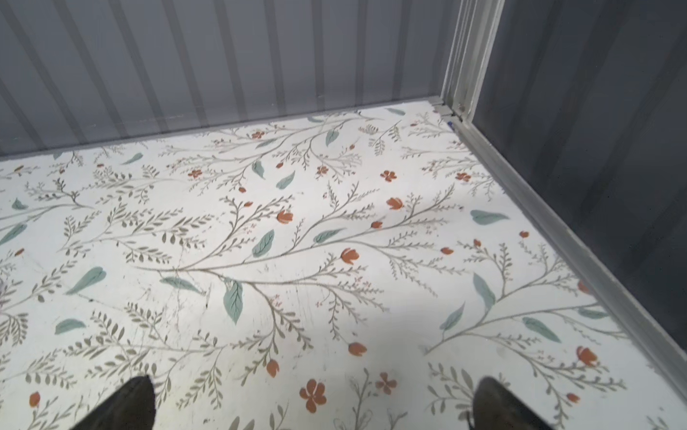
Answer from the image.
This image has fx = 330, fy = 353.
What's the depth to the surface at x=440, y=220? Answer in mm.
302 millimeters.
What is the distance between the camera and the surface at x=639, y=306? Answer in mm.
297 millimeters.
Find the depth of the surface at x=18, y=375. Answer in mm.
202 millimeters.
